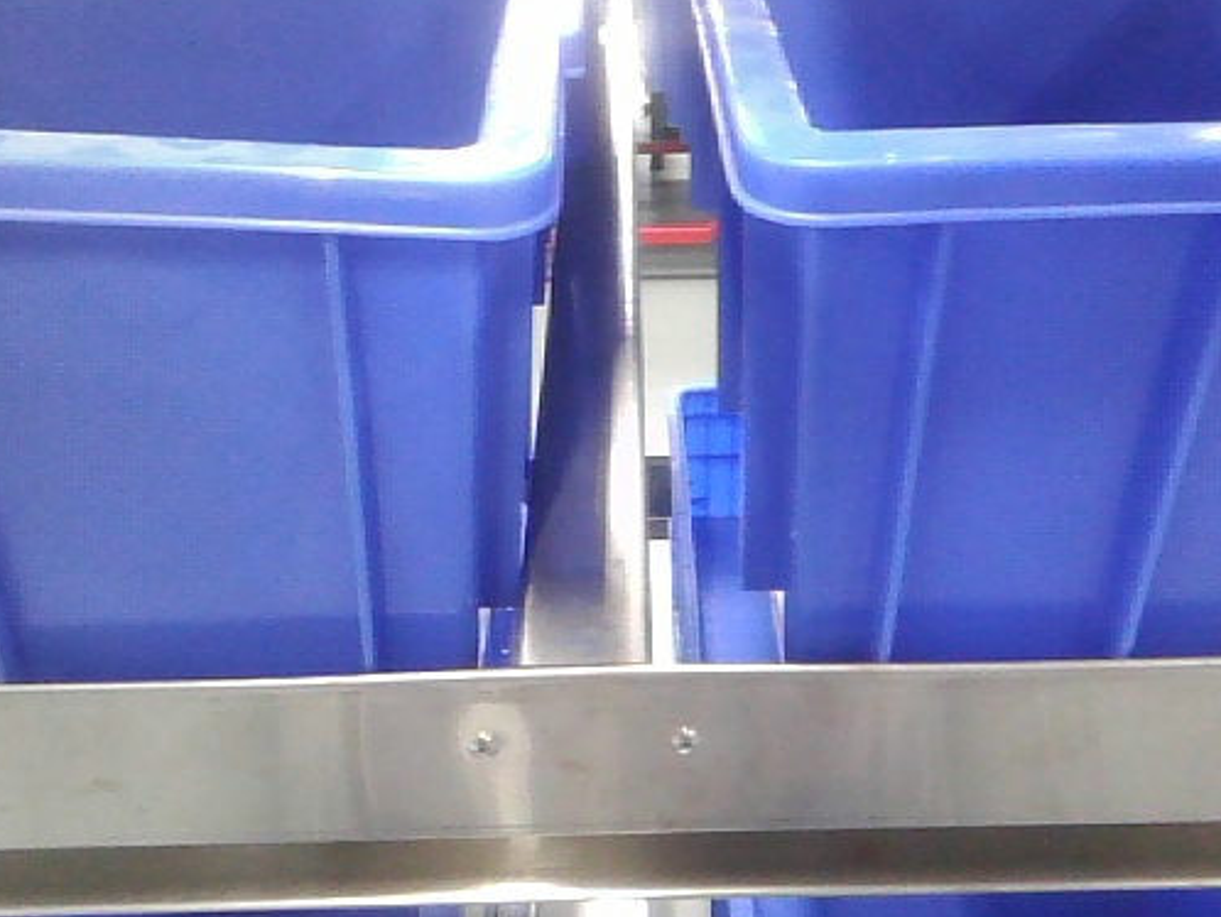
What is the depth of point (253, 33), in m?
0.569
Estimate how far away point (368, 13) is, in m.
0.563
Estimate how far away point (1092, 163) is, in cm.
25.1
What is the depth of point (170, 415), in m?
0.299
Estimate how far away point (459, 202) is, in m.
0.255
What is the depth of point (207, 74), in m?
0.573
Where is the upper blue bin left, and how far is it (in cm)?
(214, 192), 25.1 cm
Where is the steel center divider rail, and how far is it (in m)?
(587, 599), 0.358 m
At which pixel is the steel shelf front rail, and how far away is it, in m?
(545, 788), 0.355 m
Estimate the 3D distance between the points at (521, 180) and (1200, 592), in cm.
22.0
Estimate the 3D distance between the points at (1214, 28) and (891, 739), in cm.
54.3
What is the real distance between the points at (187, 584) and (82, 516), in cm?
3.2
